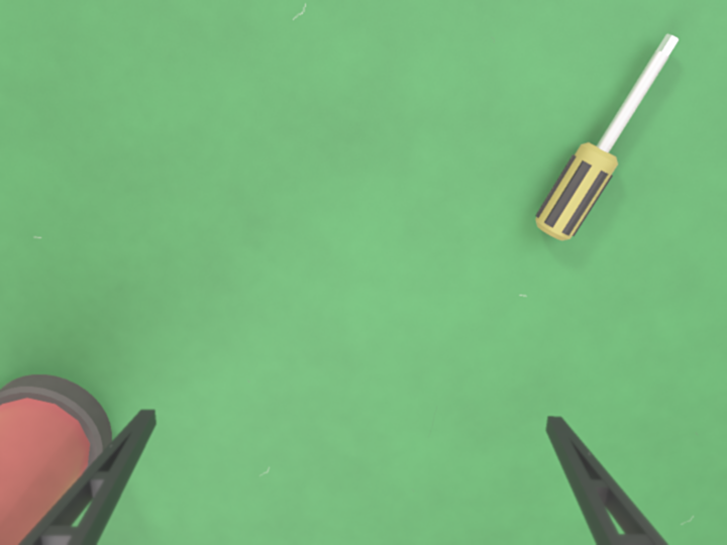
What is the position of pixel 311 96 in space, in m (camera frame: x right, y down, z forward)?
(-0.031, -0.105, 0.382)

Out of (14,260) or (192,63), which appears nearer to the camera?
(192,63)

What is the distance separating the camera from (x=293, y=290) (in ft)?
1.398

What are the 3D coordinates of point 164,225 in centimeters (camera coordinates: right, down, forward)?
(-12.9, -3.0, 41.3)

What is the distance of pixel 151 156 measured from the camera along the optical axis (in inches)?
15.64

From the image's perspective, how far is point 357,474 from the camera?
0.478 metres

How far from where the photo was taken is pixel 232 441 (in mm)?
470

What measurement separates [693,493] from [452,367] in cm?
21.0

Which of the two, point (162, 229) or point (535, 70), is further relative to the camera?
point (162, 229)

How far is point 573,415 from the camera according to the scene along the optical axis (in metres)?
0.454

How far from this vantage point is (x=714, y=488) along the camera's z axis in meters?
0.473

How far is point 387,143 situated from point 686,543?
384mm

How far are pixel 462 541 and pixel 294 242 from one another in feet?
0.894

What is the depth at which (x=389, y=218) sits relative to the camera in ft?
1.335

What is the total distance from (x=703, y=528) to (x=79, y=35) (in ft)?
1.811

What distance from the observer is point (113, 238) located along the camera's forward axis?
1.368 ft

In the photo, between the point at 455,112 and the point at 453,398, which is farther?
the point at 453,398

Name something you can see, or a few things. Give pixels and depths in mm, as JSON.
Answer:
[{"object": "screwdriver", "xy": [595, 161], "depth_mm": 366}]
